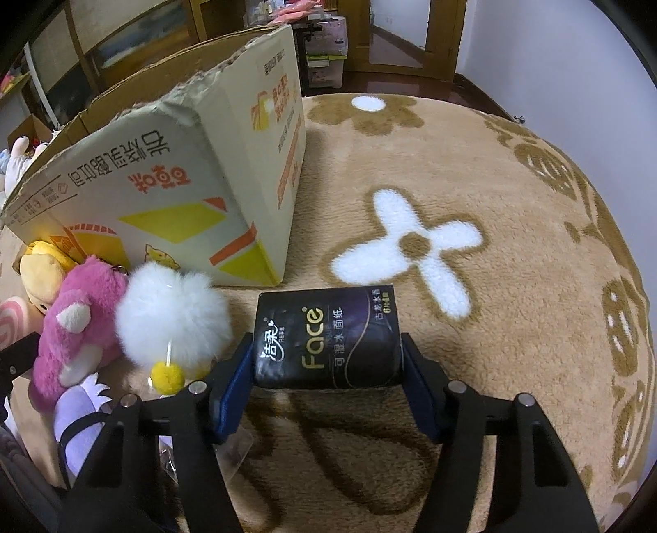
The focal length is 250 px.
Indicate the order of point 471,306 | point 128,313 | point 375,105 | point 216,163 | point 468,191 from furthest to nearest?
point 375,105
point 468,191
point 471,306
point 128,313
point 216,163

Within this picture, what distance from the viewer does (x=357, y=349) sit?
3.84 inches

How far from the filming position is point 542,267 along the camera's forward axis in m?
0.124

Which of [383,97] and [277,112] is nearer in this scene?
[277,112]

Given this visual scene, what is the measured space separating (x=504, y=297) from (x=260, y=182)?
0.141m

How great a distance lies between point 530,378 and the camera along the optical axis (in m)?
0.097

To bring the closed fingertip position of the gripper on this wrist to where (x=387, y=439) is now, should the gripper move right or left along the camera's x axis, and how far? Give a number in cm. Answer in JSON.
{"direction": "right", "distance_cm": 2.6}

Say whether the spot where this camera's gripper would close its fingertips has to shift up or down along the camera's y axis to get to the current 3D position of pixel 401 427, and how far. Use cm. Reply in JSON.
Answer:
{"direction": "down", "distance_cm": 3.5}

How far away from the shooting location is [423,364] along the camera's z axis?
8.7 cm

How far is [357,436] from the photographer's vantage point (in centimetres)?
9.8

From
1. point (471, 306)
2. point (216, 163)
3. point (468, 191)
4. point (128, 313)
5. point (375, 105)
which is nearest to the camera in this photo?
point (216, 163)

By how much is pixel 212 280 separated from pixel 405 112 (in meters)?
0.235

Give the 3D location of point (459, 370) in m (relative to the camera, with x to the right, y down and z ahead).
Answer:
(0.066, 0.049, 0.107)

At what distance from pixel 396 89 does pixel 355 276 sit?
5.251ft

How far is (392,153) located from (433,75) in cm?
188.9

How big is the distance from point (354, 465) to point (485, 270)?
126 mm

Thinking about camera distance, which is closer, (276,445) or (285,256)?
(276,445)

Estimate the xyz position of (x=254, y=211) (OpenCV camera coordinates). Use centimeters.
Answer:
(-2.8, -2.4, 9.3)

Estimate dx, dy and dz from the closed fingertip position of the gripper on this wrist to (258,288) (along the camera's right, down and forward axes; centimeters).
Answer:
(-4.0, -2.7, 0.9)

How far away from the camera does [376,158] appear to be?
0.180m

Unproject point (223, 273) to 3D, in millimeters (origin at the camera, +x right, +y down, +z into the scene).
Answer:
(-53, 0, 121)

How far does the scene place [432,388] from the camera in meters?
0.073

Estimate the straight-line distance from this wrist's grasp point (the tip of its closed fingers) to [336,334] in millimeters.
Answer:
30

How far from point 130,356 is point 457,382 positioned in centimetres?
14.2

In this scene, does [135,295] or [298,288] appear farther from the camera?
[298,288]

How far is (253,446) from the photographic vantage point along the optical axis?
98 mm

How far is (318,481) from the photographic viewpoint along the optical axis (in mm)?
87
